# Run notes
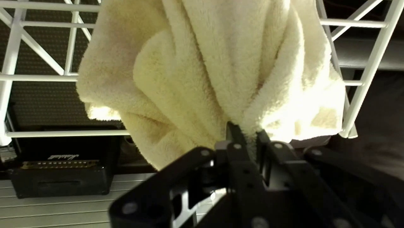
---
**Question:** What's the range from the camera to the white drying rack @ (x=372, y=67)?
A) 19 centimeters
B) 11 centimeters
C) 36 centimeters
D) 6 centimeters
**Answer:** C

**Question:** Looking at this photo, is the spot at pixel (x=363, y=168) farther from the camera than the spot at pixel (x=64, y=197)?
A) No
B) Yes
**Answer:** A

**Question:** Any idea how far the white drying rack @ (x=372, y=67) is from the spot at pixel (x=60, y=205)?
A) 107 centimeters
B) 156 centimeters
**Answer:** B

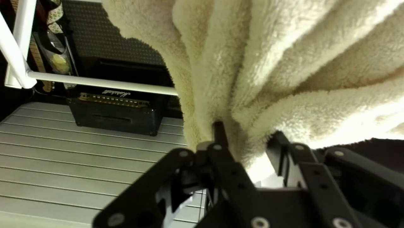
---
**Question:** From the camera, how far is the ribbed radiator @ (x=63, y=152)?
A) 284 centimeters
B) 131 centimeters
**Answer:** B

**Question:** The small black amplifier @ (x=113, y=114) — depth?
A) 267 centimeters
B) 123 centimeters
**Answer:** B

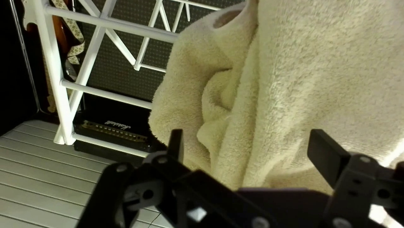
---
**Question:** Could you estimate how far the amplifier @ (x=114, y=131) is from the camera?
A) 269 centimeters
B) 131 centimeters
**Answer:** B

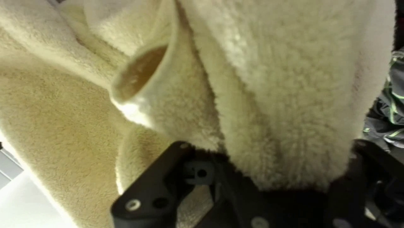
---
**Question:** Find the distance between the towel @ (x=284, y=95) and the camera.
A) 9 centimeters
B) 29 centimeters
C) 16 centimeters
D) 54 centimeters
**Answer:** A

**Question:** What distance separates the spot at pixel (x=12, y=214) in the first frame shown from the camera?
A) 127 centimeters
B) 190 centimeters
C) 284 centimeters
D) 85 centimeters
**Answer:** A

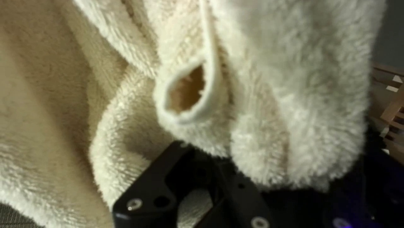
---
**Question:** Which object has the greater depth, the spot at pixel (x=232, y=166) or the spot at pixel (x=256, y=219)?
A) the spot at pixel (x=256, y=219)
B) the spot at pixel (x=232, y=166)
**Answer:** B

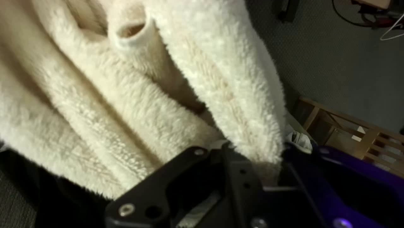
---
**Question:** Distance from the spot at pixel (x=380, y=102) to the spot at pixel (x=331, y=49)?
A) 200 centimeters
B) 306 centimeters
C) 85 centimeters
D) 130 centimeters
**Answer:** D

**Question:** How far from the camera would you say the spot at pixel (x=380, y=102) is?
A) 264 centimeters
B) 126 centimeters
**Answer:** A

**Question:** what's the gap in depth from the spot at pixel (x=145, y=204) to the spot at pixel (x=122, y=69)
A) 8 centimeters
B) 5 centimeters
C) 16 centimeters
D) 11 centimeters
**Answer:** B

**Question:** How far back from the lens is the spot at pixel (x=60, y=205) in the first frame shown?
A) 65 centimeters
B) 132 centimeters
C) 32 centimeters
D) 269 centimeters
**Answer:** B

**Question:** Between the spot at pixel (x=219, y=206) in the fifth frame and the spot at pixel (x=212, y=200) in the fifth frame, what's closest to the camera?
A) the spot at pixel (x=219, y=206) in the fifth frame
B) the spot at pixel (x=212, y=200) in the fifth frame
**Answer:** A

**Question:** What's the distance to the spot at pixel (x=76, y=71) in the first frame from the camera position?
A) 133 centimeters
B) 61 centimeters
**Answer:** A

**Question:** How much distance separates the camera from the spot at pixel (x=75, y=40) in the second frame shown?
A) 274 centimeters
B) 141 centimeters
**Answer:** B

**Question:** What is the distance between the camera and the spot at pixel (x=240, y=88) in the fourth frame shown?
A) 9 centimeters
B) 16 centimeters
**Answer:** A

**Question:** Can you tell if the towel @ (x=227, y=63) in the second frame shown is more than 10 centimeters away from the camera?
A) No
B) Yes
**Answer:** B

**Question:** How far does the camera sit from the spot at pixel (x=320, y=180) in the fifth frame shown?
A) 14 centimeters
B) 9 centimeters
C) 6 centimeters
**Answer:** B

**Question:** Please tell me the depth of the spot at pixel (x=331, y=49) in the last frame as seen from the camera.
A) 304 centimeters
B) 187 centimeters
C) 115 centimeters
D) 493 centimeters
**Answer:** B

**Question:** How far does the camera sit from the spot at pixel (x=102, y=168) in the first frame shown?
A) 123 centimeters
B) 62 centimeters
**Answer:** A

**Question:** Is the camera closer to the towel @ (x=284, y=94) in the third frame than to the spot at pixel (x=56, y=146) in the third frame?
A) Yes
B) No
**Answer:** A

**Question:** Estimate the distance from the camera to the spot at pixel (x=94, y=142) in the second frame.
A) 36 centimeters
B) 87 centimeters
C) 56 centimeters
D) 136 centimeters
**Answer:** D

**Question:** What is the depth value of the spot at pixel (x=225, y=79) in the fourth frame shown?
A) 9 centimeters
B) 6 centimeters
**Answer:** A

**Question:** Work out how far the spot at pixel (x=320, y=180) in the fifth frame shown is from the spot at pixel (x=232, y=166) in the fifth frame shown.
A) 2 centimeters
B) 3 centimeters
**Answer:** B

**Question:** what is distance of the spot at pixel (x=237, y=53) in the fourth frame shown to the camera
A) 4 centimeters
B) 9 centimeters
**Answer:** B

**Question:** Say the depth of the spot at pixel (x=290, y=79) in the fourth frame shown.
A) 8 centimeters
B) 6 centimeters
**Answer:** A

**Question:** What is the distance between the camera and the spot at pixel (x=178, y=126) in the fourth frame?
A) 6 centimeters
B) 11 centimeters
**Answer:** B

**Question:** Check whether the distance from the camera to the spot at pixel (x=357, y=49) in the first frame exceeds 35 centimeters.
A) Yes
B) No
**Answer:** A

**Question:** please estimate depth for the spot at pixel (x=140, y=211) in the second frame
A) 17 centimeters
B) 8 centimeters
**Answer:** B

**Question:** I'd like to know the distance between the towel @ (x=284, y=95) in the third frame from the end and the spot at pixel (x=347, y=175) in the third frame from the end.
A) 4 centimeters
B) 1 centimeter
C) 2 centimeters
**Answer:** A

